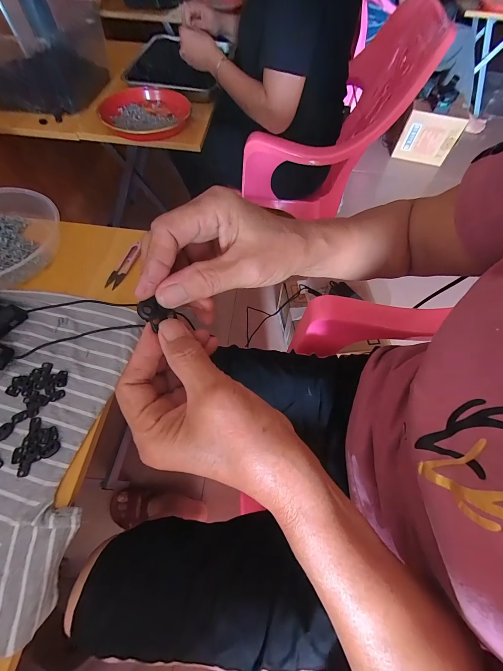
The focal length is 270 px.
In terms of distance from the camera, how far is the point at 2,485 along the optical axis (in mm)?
306

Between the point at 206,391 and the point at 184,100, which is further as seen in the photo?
the point at 184,100

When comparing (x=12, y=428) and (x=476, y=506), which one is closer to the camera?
(x=476, y=506)

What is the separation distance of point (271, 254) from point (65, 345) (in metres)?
0.35

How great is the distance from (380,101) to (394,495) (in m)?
0.99

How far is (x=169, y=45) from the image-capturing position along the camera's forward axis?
84.9 centimetres

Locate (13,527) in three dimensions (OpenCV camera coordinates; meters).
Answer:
(-0.252, 0.203, 0.286)

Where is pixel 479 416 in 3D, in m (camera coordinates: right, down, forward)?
(0.157, 0.056, 0.187)

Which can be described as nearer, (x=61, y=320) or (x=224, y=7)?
(x=61, y=320)

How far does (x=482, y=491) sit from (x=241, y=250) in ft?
0.67

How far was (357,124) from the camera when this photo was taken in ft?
2.75

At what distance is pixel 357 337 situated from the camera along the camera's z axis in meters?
0.47

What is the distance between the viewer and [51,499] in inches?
11.75

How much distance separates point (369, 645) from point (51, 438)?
1.180 ft

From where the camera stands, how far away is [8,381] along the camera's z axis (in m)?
0.36

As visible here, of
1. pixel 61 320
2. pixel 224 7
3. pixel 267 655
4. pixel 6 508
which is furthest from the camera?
pixel 224 7

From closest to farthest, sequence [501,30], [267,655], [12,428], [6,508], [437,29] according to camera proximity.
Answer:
1. [267,655]
2. [6,508]
3. [12,428]
4. [437,29]
5. [501,30]

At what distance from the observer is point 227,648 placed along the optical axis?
10.38 inches

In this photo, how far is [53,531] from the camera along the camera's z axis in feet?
0.94

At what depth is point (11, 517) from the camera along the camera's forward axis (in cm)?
29.0

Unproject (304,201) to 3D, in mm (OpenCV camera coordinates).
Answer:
(170, -430, 866)

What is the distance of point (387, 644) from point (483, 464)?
11.8 centimetres

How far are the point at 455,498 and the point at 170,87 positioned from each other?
38.64 inches
